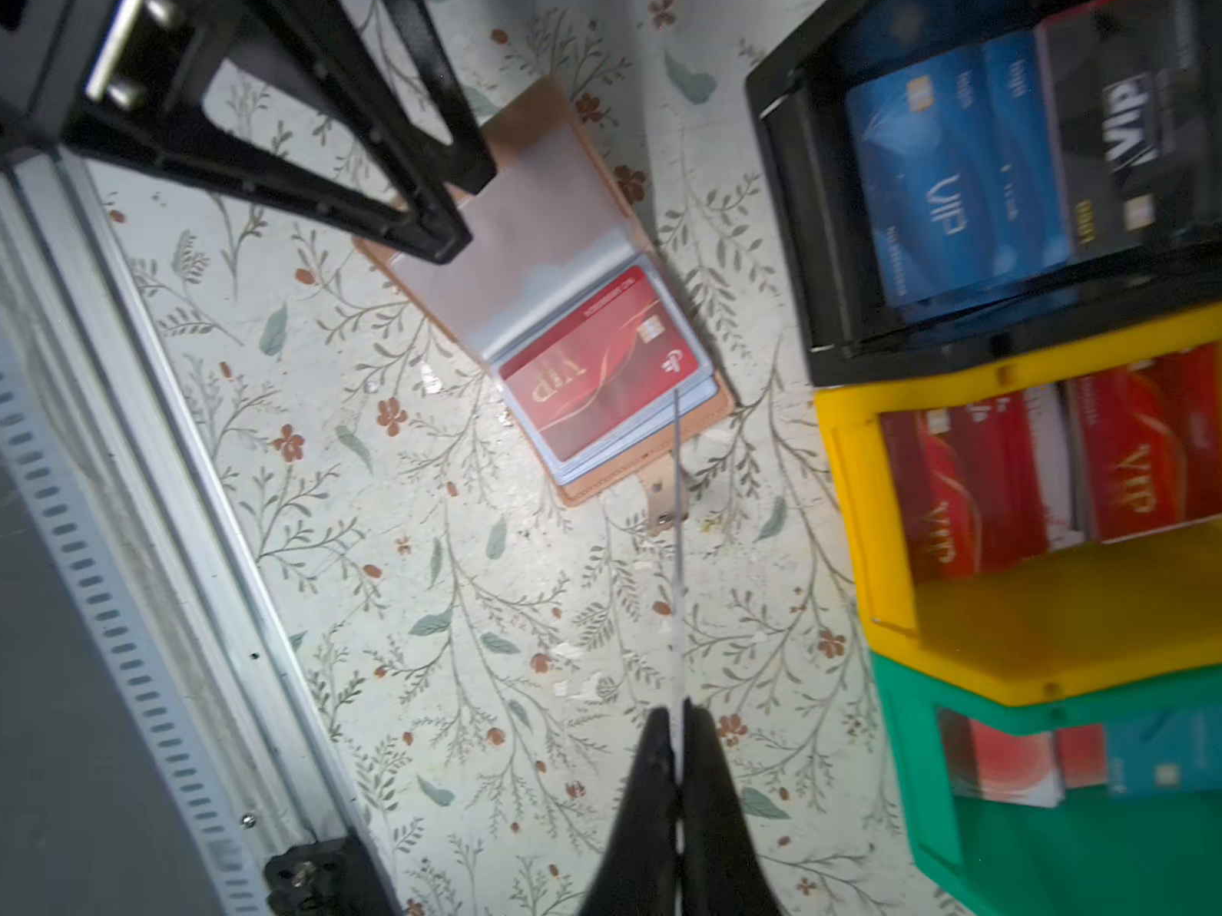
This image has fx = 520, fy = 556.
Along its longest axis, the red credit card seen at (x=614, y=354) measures 8.6 cm.
